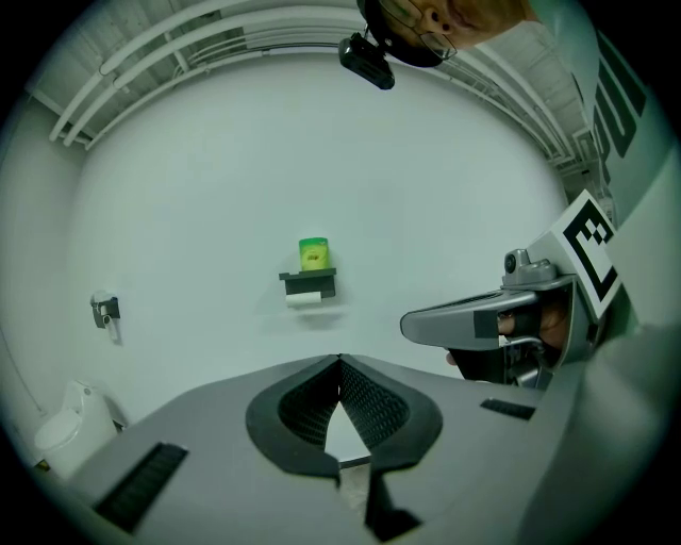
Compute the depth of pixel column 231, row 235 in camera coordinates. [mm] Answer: 488 millimeters.
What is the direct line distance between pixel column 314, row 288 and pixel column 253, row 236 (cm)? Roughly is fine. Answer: 27 centimeters.
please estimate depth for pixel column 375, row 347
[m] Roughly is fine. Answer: 0.56 meters.
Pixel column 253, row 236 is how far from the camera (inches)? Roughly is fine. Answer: 20 inches.
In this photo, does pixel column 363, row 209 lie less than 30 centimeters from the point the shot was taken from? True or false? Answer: False.
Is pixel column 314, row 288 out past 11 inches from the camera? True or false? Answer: True.
